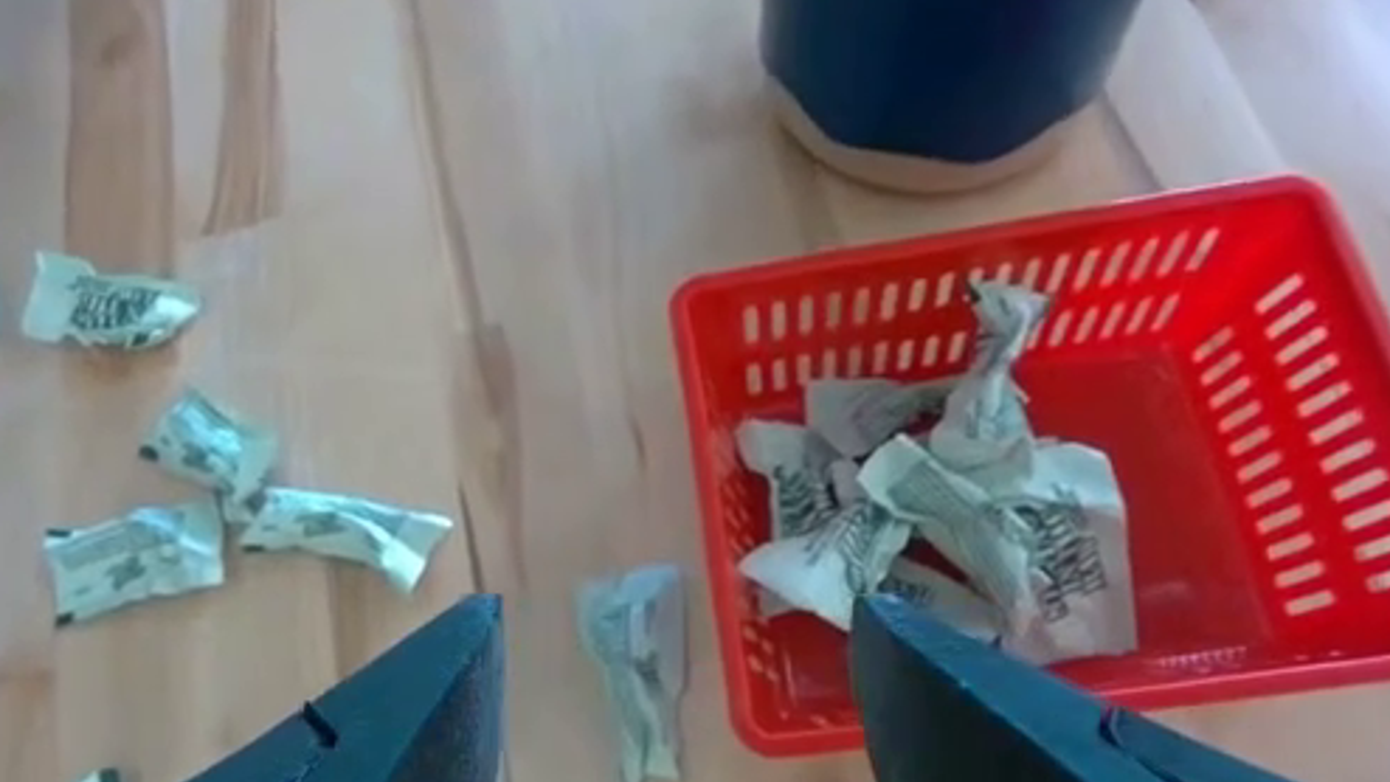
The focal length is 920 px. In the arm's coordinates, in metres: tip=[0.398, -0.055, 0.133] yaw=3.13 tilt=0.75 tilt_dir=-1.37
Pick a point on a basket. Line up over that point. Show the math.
Basket: pixel (1377, 468)
Where the gripper would land: (741, 726)
Offset right in the picture ~ 0.138 m
Offset up in the picture ~ 0.054 m
Picture right, in the arm's axes = (cos(yaw), sin(yaw)) = (cos(3.13), sin(3.13)) = (-1.000, 0.012)
Picture up, in the arm's axes = (-sin(yaw), cos(yaw)) = (-0.012, -1.000)
Move = offset right * picture right + offset up * picture up = 0.138 * (-1.000, 0.012) + 0.054 * (-0.012, -1.000) = (-0.139, -0.052) m
Goal = tip + move = (0.398, -0.055) + (-0.139, -0.052) = (0.259, -0.107) m
Length of the move = sqrt((-0.139)**2 + (-0.052)**2) = 0.148 m
Lined up before the move (within 0.02 m)? 0.148 >= 0.02, so no
